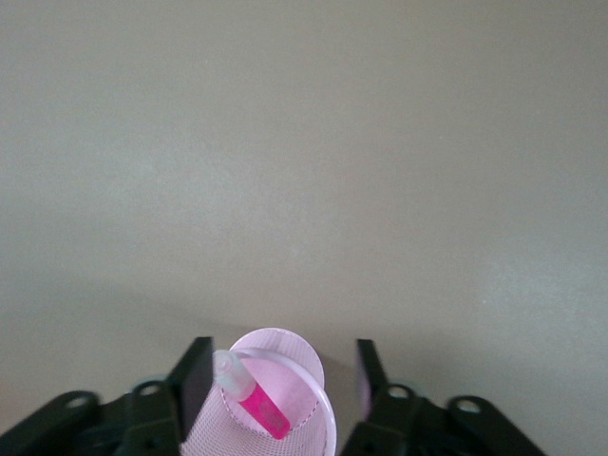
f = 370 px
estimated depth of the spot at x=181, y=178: 30.5 cm
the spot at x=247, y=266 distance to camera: 29.5 cm
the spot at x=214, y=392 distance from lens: 26.4 cm
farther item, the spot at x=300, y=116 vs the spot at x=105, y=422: the spot at x=300, y=116
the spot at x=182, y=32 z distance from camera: 31.9 cm
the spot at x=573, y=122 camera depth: 29.9 cm
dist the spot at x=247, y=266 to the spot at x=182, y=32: 21.2 cm
